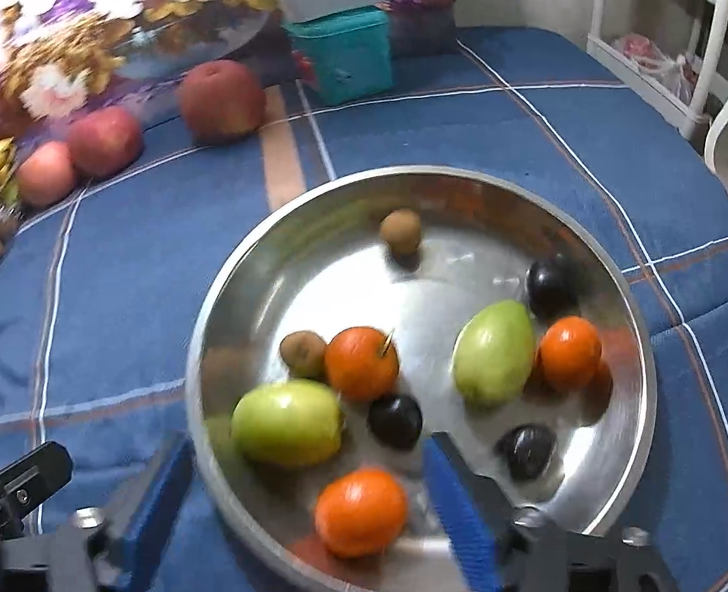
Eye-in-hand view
(1) What's the depth of the teal box @ column 346, row 57 in this frame?
A: 11.8 in
B: 38.8 in
C: 21.4 in
Solution: A: 11.8 in
(2) Point column 72, row 431 — depth?
A: 5.0 in
B: 11.5 in
C: 7.6 in
Solution: C: 7.6 in
(3) What depth does the camera see the steel dish @ column 633, row 343 at?
A: 6.7 in
B: 4.5 in
C: 10.0 in
Solution: A: 6.7 in
(4) in the picture how much farther away point column 1, row 111 is than point column 173, row 421
A: 3.1 in
B: 6.3 in
Solution: A: 3.1 in
(5) distance from camera to point column 70, row 258?
A: 5.9 in
B: 10.6 in
Solution: B: 10.6 in
(6) How far off is point column 103, row 263 from whoever took this picture?
A: 10.3 in
B: 20.6 in
Solution: A: 10.3 in
(7) What depth does the camera see point column 586, row 94 at?
A: 26.2 in
B: 51.2 in
C: 6.8 in
D: 13.4 in
Solution: D: 13.4 in
